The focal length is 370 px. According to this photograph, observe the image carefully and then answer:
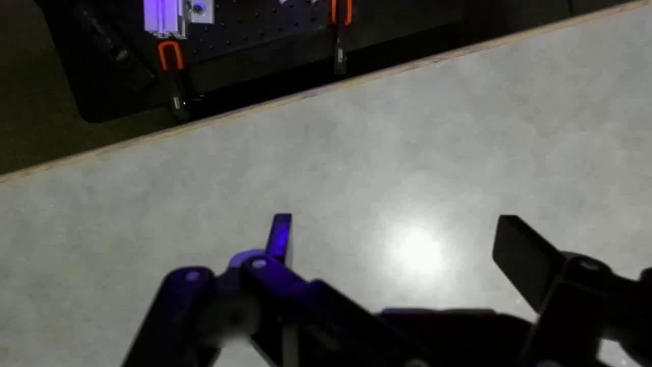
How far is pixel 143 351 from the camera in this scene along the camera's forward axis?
80 mm

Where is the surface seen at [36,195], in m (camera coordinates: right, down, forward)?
(-0.439, 0.016, 0.565)

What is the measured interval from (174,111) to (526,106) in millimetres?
518

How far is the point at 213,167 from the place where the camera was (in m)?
0.562

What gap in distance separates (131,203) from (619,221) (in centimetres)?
76.0

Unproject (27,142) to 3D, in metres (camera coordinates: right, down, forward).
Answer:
(-1.047, -0.150, 1.309)

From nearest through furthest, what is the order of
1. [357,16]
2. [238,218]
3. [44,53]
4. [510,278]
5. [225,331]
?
[225,331] < [510,278] < [357,16] < [238,218] < [44,53]

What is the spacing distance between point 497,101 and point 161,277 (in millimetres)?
579

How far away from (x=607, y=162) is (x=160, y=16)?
687 millimetres

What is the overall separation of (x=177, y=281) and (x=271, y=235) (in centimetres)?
3.8

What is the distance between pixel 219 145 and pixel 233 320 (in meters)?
0.473

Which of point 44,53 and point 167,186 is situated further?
point 44,53

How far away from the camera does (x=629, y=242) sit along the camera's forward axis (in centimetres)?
59.9

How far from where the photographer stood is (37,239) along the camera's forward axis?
0.576m

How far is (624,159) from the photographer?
572 mm

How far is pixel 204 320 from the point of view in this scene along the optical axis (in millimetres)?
100

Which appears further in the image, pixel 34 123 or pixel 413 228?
pixel 34 123

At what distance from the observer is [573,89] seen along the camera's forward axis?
55.2 cm

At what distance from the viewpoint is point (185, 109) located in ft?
1.793

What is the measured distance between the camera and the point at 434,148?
0.561 metres

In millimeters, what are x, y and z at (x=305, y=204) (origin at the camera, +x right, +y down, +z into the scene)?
(-33, 29, 572)

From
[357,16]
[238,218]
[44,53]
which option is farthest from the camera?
[44,53]

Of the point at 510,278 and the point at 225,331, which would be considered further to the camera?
the point at 510,278
